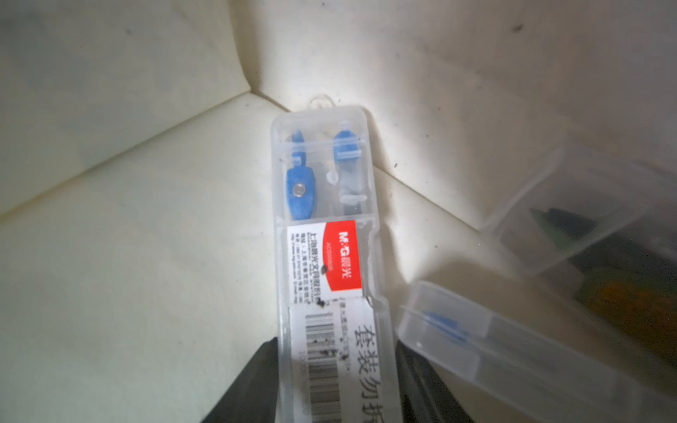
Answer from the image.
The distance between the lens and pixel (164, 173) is 11.4 cm.
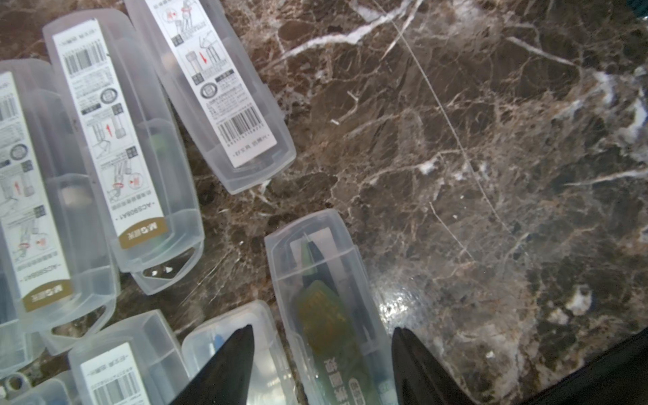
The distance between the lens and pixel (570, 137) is 13.5 cm.
